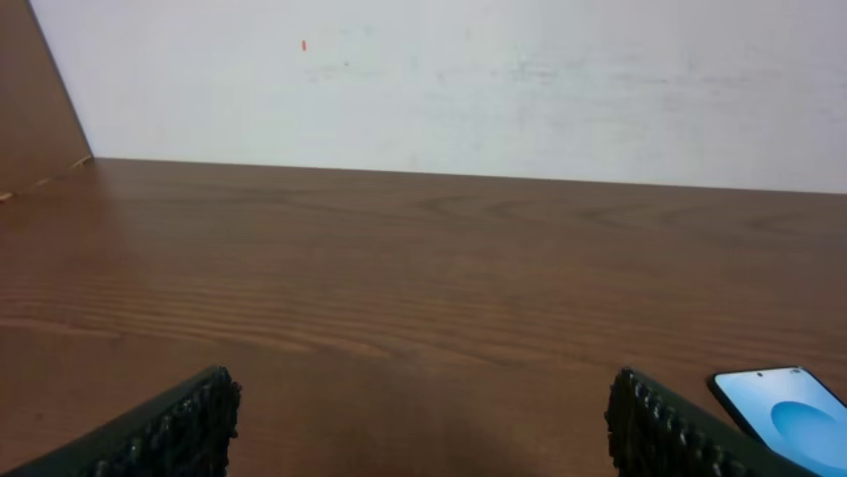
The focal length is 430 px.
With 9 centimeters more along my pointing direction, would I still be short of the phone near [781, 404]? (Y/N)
Y.
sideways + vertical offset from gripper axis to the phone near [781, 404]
23.5 centimeters right and 15.0 centimeters down.
